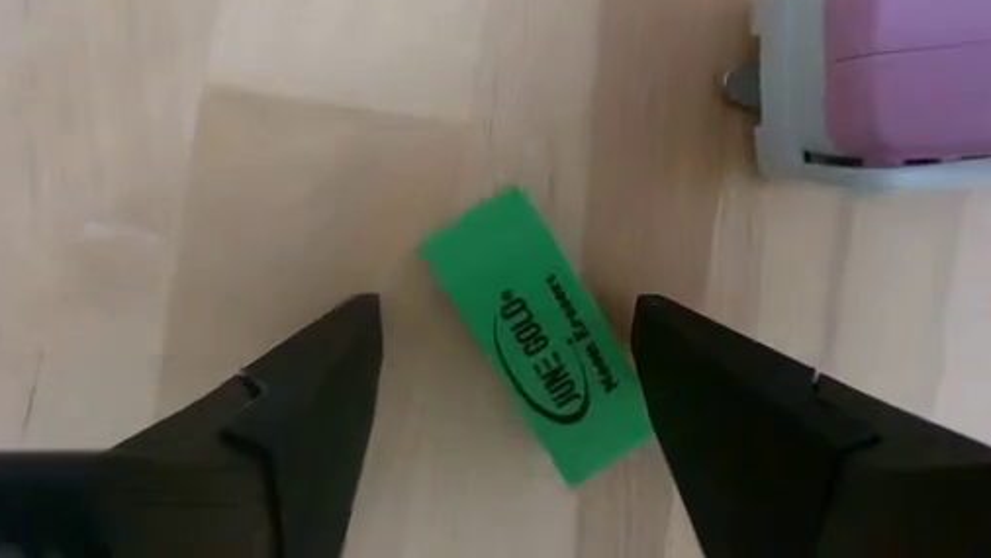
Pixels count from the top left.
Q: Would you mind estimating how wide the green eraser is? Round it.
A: ~2 cm.
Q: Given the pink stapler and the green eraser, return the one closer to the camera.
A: The pink stapler.
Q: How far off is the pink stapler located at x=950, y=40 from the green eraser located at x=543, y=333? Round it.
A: ~7 cm.
